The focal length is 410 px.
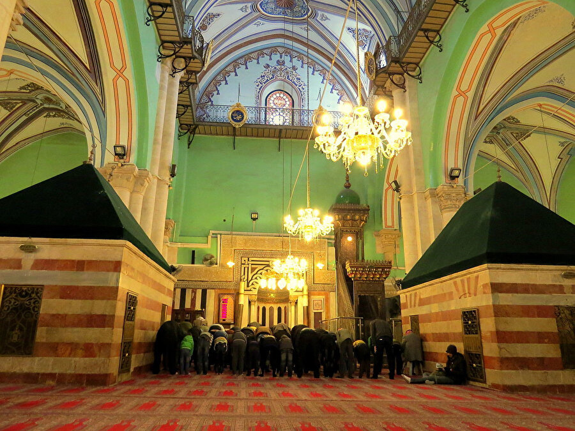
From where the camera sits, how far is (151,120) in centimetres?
900

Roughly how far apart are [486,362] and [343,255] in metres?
9.17

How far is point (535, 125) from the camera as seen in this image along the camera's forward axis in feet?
42.0

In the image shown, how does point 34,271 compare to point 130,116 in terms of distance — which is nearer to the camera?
point 34,271

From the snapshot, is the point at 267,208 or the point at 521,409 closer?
the point at 521,409

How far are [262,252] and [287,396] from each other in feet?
32.0

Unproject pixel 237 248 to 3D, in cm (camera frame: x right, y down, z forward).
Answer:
(-164, 107, 1358)

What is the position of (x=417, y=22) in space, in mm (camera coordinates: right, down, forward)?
(2859, -4243, 9125)

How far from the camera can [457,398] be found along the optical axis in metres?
3.93

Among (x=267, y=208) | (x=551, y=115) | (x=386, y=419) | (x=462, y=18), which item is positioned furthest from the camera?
(x=267, y=208)

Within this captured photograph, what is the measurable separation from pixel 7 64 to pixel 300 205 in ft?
29.7

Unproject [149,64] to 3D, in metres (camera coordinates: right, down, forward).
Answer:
(-2.89, -3.16, 8.66)

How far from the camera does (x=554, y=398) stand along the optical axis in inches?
157

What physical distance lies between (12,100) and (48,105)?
888 millimetres

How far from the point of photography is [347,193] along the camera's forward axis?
14.4 metres

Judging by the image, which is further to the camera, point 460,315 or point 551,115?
point 551,115

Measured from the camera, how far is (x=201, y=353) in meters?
5.98

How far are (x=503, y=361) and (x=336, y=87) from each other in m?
13.1

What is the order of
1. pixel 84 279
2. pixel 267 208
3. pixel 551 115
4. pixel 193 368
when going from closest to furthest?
pixel 84 279 < pixel 193 368 < pixel 551 115 < pixel 267 208

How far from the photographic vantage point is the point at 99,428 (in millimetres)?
2498

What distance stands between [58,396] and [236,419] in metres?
1.71

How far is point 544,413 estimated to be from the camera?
3211mm

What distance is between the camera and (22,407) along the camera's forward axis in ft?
9.70
